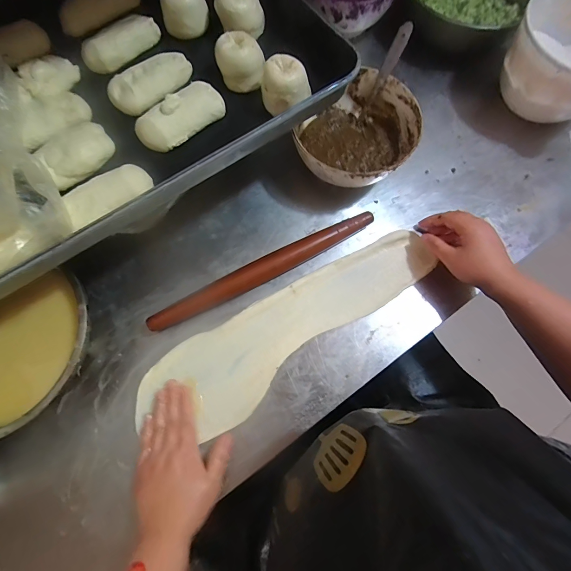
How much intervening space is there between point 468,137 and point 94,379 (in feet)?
2.18

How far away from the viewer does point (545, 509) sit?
0.597 feet

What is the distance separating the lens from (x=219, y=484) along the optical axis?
1.230 feet

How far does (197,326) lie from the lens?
0.46 meters

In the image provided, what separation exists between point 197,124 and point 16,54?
0.816 feet

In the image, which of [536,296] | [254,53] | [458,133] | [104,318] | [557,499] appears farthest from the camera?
[458,133]

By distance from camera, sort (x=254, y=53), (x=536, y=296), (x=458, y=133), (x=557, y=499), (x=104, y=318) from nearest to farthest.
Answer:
(x=557, y=499) → (x=536, y=296) → (x=254, y=53) → (x=104, y=318) → (x=458, y=133)

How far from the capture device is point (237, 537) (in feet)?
1.32

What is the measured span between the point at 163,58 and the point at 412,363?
21.20 inches

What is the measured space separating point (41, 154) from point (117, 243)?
0.482ft

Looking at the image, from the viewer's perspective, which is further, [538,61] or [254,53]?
[538,61]

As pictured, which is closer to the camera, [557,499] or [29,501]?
[557,499]

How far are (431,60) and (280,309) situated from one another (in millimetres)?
531

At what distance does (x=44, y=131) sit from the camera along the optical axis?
404 mm

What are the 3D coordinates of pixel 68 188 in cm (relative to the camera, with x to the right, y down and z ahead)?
(-25.4, -11.4, 39.2)

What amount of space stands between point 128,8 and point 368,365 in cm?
62.1

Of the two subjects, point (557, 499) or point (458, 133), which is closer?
point (557, 499)

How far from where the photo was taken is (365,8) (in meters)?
0.54

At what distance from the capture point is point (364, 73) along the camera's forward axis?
48.7 cm

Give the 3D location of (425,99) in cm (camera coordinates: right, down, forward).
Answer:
(23.7, -31.6, 56.8)

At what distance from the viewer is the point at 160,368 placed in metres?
0.44

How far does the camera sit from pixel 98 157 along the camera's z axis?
39.3 cm

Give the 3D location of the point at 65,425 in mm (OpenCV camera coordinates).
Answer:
(-277, 176, 421)
